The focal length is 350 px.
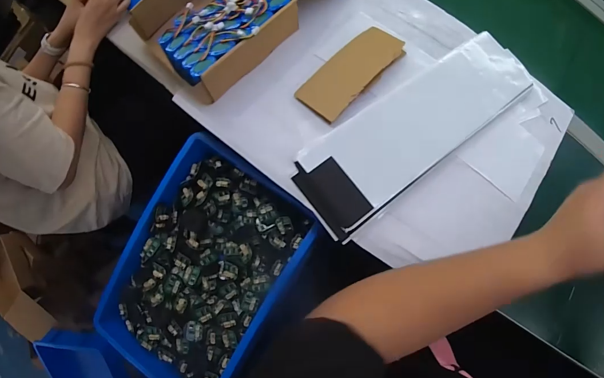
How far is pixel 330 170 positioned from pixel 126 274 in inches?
16.45

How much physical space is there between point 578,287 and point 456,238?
0.821 ft

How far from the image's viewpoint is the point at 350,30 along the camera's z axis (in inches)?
19.09

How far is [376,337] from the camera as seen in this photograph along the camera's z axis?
0.28 meters

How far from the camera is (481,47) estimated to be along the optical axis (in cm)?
44.8

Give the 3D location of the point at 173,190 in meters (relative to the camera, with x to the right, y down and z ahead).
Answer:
(-0.226, 0.000, 0.582)

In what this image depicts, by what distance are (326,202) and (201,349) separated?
0.36 m

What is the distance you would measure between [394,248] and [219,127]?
276 millimetres

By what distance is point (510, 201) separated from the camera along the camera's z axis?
40.4cm

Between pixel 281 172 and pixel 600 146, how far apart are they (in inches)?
19.40

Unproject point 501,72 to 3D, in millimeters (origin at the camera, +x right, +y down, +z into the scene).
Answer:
(281, -175, 430)

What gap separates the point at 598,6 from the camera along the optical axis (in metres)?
0.47

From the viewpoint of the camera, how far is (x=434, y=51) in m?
0.47

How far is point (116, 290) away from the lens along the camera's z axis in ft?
1.81

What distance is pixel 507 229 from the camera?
0.40 m

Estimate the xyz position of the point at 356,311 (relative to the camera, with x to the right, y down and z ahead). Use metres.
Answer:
(0.044, 0.105, 0.286)

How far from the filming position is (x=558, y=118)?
0.43 m

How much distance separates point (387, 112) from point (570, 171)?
0.29 m
